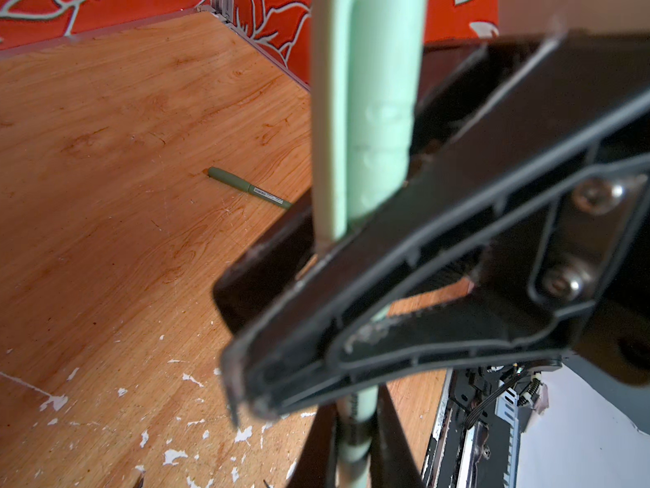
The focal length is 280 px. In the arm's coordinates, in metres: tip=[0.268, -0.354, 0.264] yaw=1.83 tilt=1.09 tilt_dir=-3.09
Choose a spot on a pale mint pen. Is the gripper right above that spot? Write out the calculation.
Pale mint pen: pixel (363, 407)
Where the gripper would land: (348, 398)
Offset right in the picture ≈ -0.006 m (measured parallel to the ground, though from here the point appears right of the landing spot)
Offset up in the picture ≈ -0.004 m
Picture right, in the arm's axes = (cos(yaw), sin(yaw)) = (cos(1.83), sin(1.83)) = (-0.256, 0.967)
Picture up, in the arm's axes = (-sin(yaw), cos(yaw)) = (-0.967, -0.256)
Move = offset right × picture right + offset up × picture up = -0.006 × (-0.256, 0.967) + (-0.004) × (-0.967, -0.256) = (0.005, -0.005) m
Goal = tip + move = (0.268, -0.354) + (0.005, -0.005) = (0.273, -0.359) m
Distance to move = √(0.005² + (-0.005)²) = 0.007 m
Lined up (within 0.02 m)? 0.007 < 0.02, so yes
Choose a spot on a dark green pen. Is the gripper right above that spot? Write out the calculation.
Dark green pen: pixel (248, 188)
Where the gripper would land: (348, 398)
Offset right in the picture ≈ -0.063 m
Offset up in the picture ≈ 0.270 m
Picture right, in the arm's axes = (cos(yaw), sin(yaw)) = (cos(1.83), sin(1.83)) = (-0.256, 0.967)
Picture up, in the arm's axes = (-sin(yaw), cos(yaw)) = (-0.967, -0.256)
Move = offset right × picture right + offset up × picture up = -0.063 × (-0.256, 0.967) + 0.270 × (-0.967, -0.256) = (-0.245, -0.130) m
Goal = tip + move = (0.268, -0.354) + (-0.245, -0.130) = (0.023, -0.484) m
Distance to move = √((-0.245)² + (-0.130)²) = 0.277 m
Lined up (within 0.02 m)? 0.277 ≥ 0.02, so no
